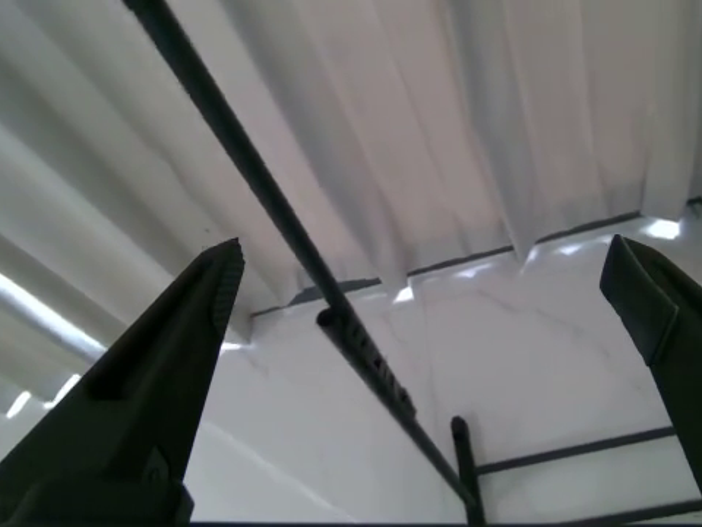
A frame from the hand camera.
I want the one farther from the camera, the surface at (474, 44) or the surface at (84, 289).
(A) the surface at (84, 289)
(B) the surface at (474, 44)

(A) the surface at (84, 289)

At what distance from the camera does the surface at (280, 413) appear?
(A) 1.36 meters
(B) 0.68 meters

(A) 1.36 meters

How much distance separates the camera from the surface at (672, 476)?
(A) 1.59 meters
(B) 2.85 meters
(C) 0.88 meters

(C) 0.88 meters

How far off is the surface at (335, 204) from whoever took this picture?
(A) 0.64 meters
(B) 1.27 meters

(B) 1.27 meters

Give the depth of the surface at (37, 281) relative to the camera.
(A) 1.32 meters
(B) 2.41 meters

(A) 1.32 meters

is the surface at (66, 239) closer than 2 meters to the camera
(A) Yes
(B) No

(A) Yes

